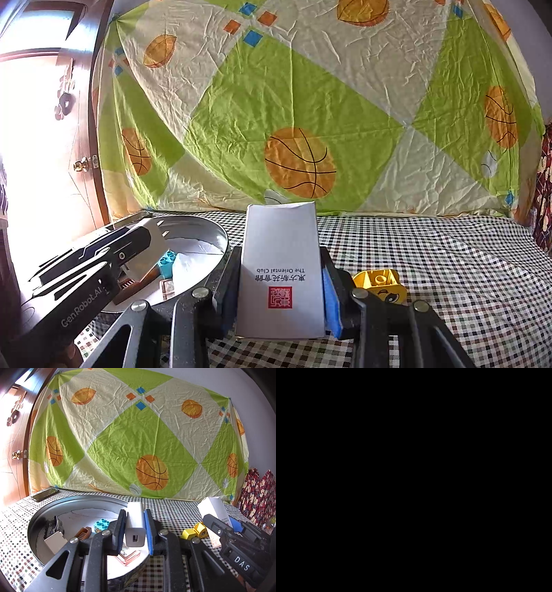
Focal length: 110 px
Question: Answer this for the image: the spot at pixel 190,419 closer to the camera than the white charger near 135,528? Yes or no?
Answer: No

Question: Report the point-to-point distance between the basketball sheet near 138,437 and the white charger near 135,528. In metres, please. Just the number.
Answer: 0.401

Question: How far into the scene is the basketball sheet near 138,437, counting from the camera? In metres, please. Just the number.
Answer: 0.413

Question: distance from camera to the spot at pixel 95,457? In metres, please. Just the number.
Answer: 0.442

